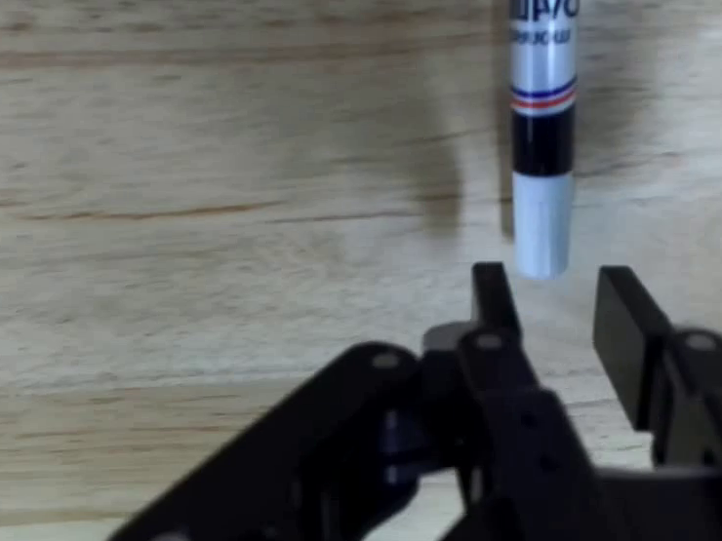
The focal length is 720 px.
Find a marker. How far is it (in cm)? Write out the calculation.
Pixel: (545, 59)
Opposite edges: (510, 77), (576, 77)
Span in pixels = 576 - 510 = 66 px
Actual span ≈ 1.4 cm
Depth = focal length × actual span / span in pixels = 720 × 1.4 / 66 = 15.3 cm
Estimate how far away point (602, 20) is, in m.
0.17
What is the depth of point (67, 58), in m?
0.17
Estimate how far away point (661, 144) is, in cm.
18.8
